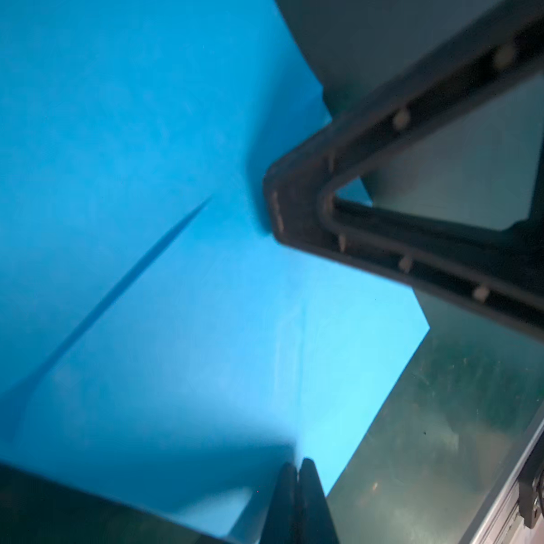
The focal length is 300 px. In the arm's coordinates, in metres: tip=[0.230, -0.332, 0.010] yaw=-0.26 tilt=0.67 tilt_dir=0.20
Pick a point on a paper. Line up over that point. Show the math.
Paper: at (103, 164)
Spot straight below the gripper: (292, 457)
Gap right in the image ≈ -0.042 m
Gap up in the image ≈ 0.077 m
Image right, in the arm's axes = (cos(yaw), sin(yaw)) = (cos(-0.26), sin(-0.26)) = (0.966, -0.257)
Image up, in the arm's axes = (-sin(yaw), cos(yaw)) = (0.257, 0.966)
Move = gap right × image right + gap up × image up = -0.042 × (0.966, -0.257) + 0.077 × (0.257, 0.966) = (-0.021, 0.085) m
Target = tip + move = (0.230, -0.332) + (-0.021, 0.085) = (0.209, -0.247) m
Length of the move = √((-0.021)² + 0.085²) = 0.088 m
Lined up already (within 0.02 m)? 0.088 ≥ 0.02, so no
